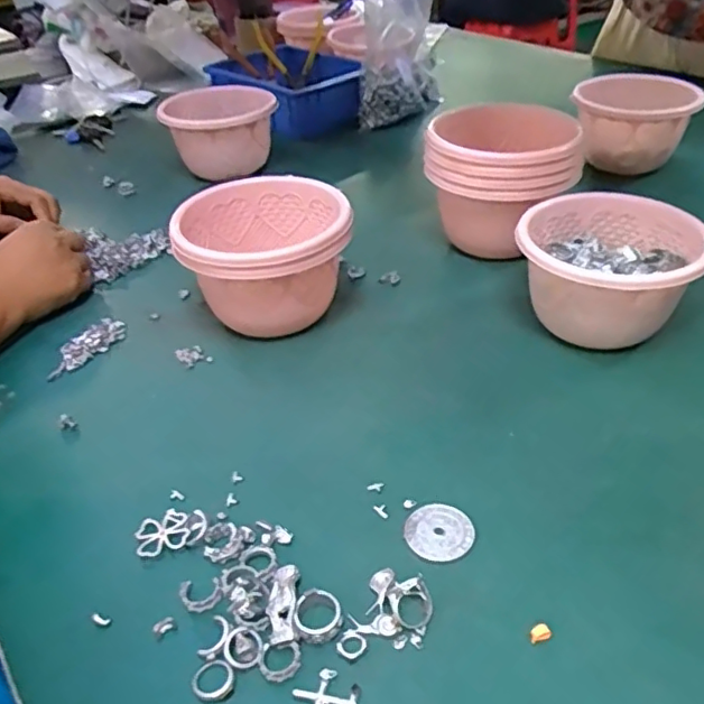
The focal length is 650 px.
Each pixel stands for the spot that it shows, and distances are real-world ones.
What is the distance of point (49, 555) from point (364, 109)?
0.778 meters

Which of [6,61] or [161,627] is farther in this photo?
[6,61]

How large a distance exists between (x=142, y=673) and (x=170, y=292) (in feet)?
1.278

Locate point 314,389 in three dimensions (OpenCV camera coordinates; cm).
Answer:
(-3.0, 3.0, 51.7)

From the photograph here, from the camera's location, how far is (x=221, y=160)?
837 mm

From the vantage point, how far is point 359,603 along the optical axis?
1.188ft

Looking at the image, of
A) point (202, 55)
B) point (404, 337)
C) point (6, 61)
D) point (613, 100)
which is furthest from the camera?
point (202, 55)

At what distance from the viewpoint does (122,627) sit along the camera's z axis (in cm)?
36.3

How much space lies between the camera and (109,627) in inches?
14.27

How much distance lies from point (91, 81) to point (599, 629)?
46.73 inches

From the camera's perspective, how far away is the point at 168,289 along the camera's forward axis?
2.139 feet

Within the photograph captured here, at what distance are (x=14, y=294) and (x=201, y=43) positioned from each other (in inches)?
33.55

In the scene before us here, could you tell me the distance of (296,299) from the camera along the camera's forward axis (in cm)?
55.4

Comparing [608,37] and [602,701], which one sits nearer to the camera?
[602,701]

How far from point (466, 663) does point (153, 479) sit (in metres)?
0.241

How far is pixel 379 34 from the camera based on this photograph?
942 mm

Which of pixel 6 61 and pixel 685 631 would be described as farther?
pixel 6 61

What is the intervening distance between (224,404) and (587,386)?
0.285 m

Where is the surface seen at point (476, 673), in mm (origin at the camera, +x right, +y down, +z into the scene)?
(65, 168, 329)

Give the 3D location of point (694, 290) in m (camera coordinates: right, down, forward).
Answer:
(0.311, -0.055, 0.579)

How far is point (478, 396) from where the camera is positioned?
502mm

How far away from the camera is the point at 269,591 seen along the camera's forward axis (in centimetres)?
36.9

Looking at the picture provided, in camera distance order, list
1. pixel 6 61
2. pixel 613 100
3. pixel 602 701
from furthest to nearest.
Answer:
pixel 6 61 → pixel 613 100 → pixel 602 701
